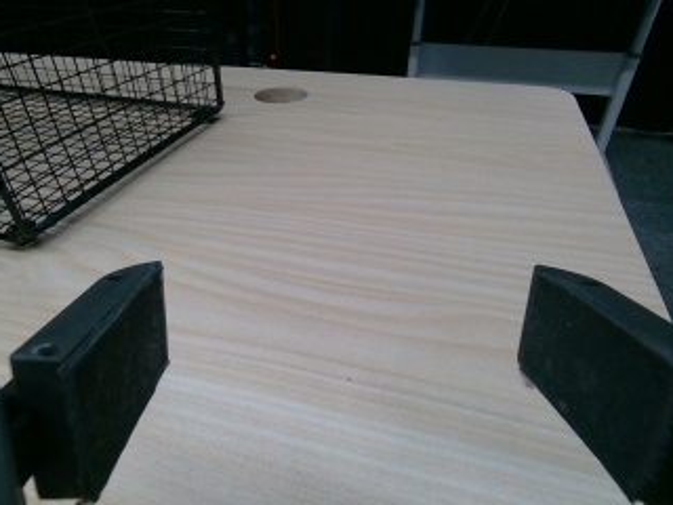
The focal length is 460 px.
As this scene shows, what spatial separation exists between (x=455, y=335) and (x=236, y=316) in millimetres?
87

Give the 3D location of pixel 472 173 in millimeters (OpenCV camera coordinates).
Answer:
(84, -49, 293)

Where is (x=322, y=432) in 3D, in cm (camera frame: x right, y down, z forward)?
(-0.5, 5.7, 14.5)

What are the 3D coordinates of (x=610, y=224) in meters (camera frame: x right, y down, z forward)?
(0.141, -0.015, 0.247)

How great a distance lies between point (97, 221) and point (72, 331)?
20.3 cm

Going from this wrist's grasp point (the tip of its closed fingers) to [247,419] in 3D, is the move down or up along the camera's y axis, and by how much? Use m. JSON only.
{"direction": "down", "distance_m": 0.048}

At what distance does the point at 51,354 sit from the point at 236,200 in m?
0.209

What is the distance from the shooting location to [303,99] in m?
0.408

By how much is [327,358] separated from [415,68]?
1.942m

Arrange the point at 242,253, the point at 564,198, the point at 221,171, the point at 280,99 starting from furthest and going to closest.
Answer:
the point at 280,99
the point at 221,171
the point at 564,198
the point at 242,253

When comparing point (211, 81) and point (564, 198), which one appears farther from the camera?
point (211, 81)

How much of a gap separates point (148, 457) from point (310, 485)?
5.0 cm

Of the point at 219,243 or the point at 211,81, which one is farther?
the point at 211,81

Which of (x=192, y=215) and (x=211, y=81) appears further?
(x=211, y=81)

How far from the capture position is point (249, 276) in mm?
206

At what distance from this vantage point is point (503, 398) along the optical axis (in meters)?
0.158

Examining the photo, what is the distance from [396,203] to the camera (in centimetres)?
26.1

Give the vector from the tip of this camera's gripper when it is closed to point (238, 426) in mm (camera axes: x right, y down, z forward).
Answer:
(-31, 50, 33)

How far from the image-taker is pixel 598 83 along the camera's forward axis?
71.05 inches

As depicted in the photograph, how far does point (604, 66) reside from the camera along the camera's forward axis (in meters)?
1.774

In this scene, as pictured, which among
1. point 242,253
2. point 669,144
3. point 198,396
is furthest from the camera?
point 669,144

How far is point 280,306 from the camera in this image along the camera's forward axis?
19.1cm

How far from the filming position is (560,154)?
31.7cm

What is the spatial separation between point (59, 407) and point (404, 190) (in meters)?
0.237

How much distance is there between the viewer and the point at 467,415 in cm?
15.2

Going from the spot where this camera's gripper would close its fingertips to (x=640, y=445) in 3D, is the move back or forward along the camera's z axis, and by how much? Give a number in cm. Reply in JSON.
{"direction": "back", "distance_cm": 4.2}

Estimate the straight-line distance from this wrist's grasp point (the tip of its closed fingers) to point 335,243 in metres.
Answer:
0.117
